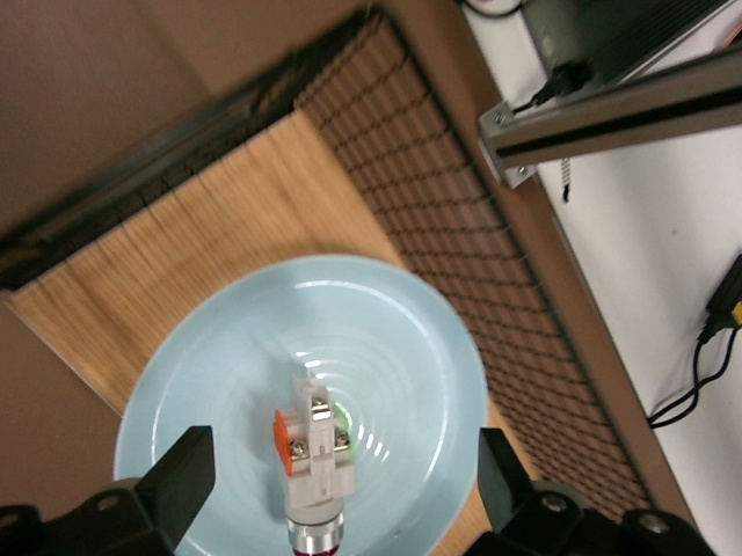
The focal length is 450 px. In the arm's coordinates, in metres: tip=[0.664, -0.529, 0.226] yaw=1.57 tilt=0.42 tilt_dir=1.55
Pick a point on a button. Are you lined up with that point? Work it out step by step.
Button: pixel (317, 446)
Spot straight below the gripper: (315, 415)
Error right in the image: about -0.001 m
Error up in the image: about -0.013 m
Image right, in the arm's axes = (cos(yaw), sin(yaw)) = (cos(1.57), sin(1.57)) = (0.001, 1.000)
Image up, in the arm's axes = (-sin(yaw), cos(yaw)) = (-1.000, 0.001)
Move = error right * image right + error up * image up = -0.001 * (0.001, 1.000) + (-0.013) * (-1.000, 0.001) = (0.013, -0.001) m
New position = tip + move = (0.664, -0.529) + (0.013, -0.001) = (0.677, -0.530) m
Distance to move = sqrt(0.013^2 + (-0.001)^2) = 0.013 m
Lined up (within 0.02 m)? 0.013 < 0.02, so yes
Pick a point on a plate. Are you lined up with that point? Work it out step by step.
Plate: pixel (383, 324)
Spot straight below the gripper: (315, 415)
Error right in the image: about 0.045 m
Error up in the image: about 0.033 m
Image right, in the arm's axes = (cos(yaw), sin(yaw)) = (cos(1.57), sin(1.57)) = (0.001, 1.000)
Image up, in the arm's axes = (-sin(yaw), cos(yaw)) = (-1.000, 0.001)
Move = error right * image right + error up * image up = 0.045 * (0.001, 1.000) + 0.033 * (-1.000, 0.001) = (-0.033, 0.045) m
New position = tip + move = (0.664, -0.529) + (-0.033, 0.045) = (0.631, -0.484) m
Distance to move = sqrt((-0.033)^2 + 0.045^2) = 0.056 m
Lined up (within 0.02 m)? 0.056 >= 0.02, so no
